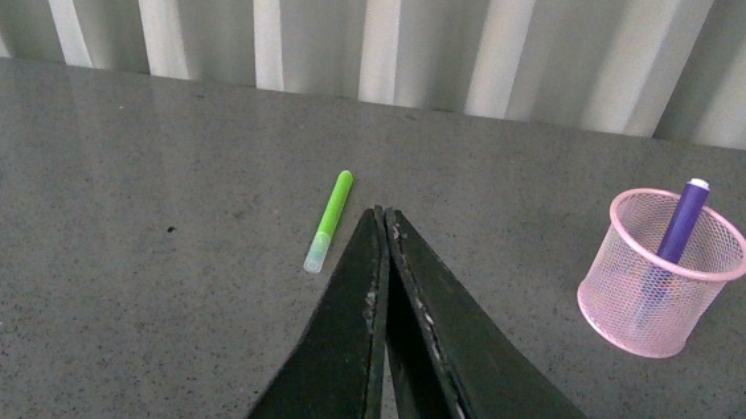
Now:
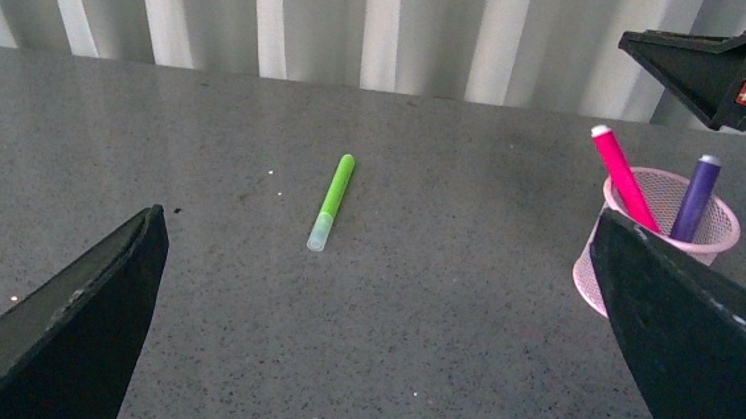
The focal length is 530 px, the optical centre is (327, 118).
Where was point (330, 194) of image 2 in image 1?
[327, 213]
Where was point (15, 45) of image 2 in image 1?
[7, 55]
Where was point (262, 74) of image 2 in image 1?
[259, 85]
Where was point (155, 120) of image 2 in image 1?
[149, 133]
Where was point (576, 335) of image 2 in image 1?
[580, 363]
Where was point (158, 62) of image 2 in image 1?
[153, 73]
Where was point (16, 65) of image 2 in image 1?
[8, 75]
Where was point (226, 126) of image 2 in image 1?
[222, 139]
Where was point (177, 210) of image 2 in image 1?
[171, 229]
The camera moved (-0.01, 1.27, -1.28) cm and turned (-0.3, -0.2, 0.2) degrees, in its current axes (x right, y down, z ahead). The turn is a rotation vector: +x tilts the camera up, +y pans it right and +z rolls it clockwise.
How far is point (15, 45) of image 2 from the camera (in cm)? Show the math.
Same point in image 1: (7, 55)
Lens distortion: small
Corrected for the turn = (7, 55) rotated by (0.3, 0.2, -0.2) degrees = (9, 53)
Shift in y = 53 - 45 = 8 px, too small to triangulate
Depth by eye ≈ 78.7 cm
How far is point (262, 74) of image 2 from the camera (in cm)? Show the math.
Same point in image 1: (259, 85)
Lens distortion: small
Corrected for the turn = (259, 85) rotated by (0.3, 0.2, -0.2) degrees = (261, 82)
Shift in y = 82 - 74 = 8 px, too small to triangulate
Depth by eye ≈ 74.9 cm
